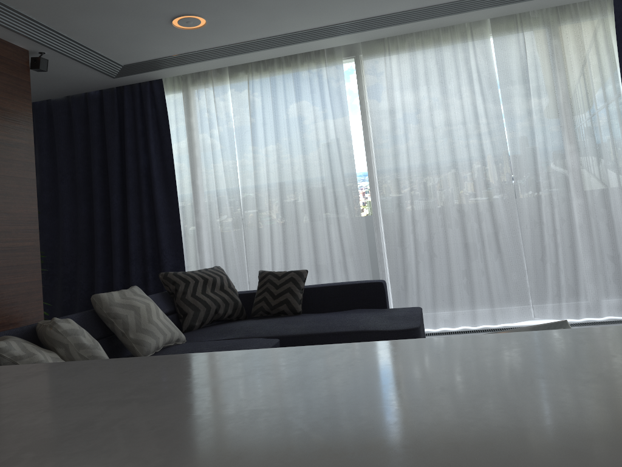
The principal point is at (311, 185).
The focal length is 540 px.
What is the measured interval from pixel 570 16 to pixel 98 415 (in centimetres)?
490

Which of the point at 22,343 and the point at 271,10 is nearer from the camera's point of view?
the point at 22,343

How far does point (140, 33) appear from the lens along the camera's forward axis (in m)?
4.07

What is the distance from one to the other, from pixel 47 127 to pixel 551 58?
4784 mm

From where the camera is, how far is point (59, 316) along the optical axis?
17.2 feet

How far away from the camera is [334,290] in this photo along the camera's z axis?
162 inches

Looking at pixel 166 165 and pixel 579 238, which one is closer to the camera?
pixel 579 238

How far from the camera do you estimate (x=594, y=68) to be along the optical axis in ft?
14.5

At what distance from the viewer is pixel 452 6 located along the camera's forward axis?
420 cm

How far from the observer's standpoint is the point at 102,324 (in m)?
3.06

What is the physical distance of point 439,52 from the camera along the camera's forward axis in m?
4.63

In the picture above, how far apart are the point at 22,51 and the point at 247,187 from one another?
212cm

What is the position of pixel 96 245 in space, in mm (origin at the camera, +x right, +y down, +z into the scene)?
(-2064, 581, 5171)

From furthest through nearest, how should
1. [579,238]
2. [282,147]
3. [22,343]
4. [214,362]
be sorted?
1. [282,147]
2. [579,238]
3. [22,343]
4. [214,362]

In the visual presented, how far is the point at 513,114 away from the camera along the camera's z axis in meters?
4.48

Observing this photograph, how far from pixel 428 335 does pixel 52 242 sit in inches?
147

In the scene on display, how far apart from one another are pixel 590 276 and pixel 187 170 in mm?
3649

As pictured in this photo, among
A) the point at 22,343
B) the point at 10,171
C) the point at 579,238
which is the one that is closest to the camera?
the point at 22,343

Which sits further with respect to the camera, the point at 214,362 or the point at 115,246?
the point at 115,246

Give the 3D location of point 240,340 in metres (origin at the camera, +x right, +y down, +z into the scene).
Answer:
(-0.43, 0.94, 3.24)

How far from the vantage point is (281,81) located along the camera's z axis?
5035 millimetres

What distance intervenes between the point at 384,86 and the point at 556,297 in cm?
226

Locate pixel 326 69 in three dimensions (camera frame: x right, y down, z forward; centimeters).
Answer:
(14, -105, 488)
